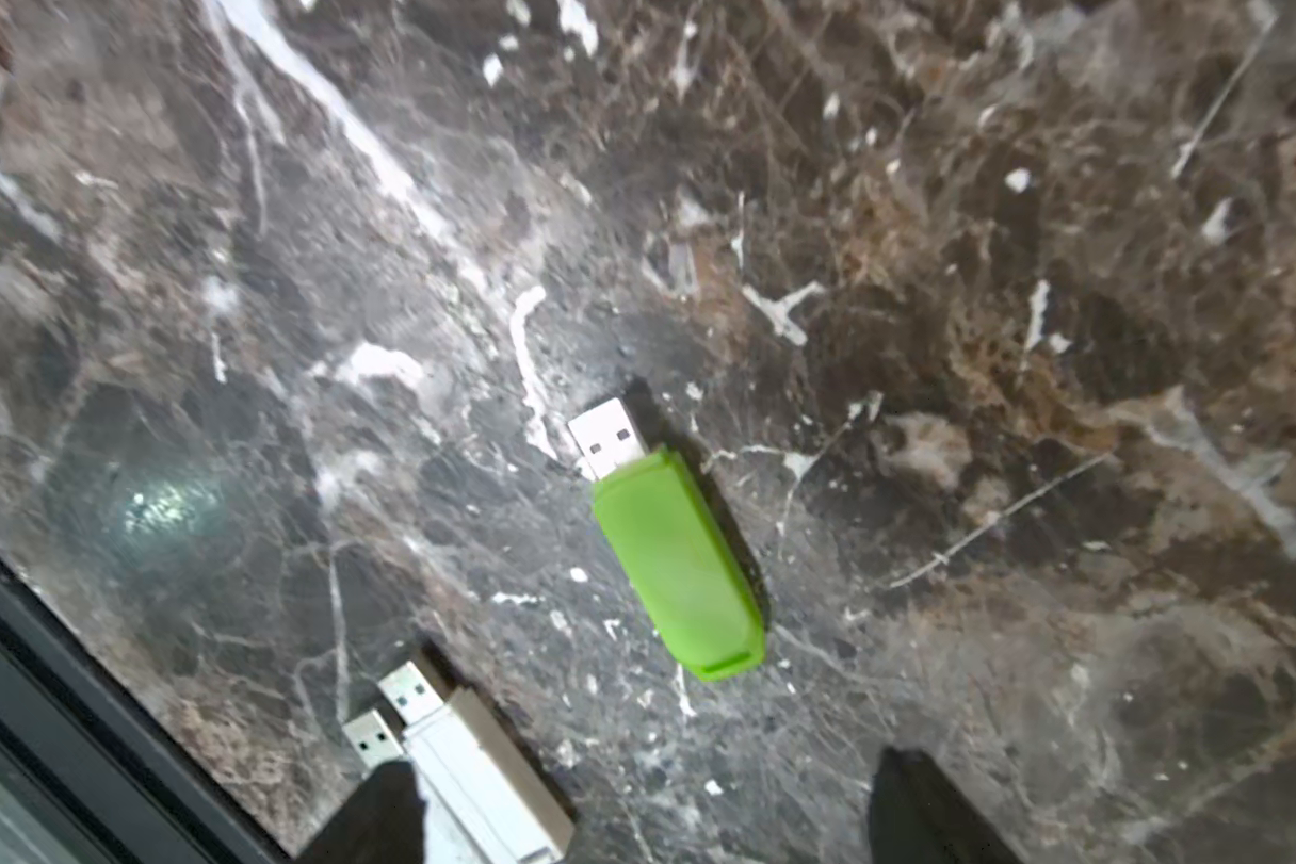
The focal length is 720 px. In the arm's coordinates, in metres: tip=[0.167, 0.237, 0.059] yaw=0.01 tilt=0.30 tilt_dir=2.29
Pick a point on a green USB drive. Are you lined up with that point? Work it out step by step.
Green USB drive: pixel (650, 507)
Going straight down, the gripper lands at: (702, 616)
Error right in the image ≈ -0.010 m
Error up in the image ≈ 0.019 m
Image right, in the arm's axes = (cos(yaw), sin(yaw)) = (cos(0.01), sin(0.01)) = (1.000, 0.010)
Image up, in the arm's axes = (-sin(yaw), cos(yaw)) = (-0.010, 1.000)
Move = error right × image right + error up × image up = -0.010 × (1.000, 0.010) + 0.019 × (-0.010, 1.000) = (-0.010, 0.019) m
New position = tip + move = (0.167, 0.237) + (-0.010, 0.019) = (0.157, 0.256) m
Distance to move = √((-0.010)² + 0.019²) = 0.021 m
Lined up (within 0.02 m)? 0.021 ≥ 0.02, so no
